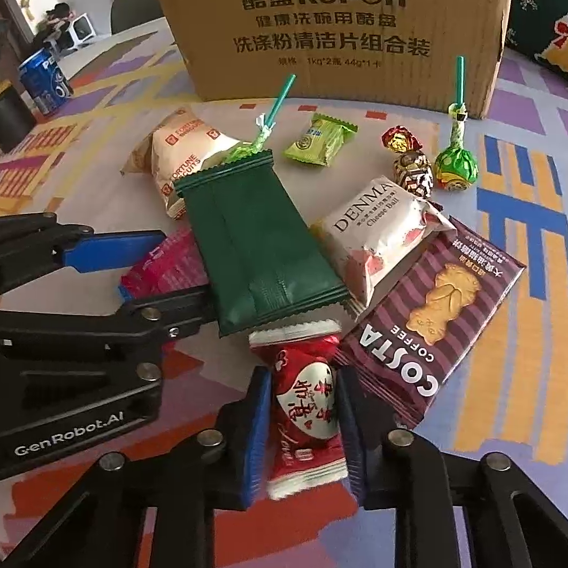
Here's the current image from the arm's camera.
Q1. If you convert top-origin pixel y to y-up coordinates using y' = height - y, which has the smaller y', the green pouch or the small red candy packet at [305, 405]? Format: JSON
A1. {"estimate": "the small red candy packet"}

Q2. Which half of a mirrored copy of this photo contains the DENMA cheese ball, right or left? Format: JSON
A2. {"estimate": "left"}

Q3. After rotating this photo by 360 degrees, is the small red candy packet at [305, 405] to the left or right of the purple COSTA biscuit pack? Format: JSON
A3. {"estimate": "left"}

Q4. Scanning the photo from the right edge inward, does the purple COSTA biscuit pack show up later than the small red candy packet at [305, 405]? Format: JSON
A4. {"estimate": "no"}

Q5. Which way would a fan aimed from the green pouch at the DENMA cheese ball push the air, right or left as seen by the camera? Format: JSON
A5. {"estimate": "right"}

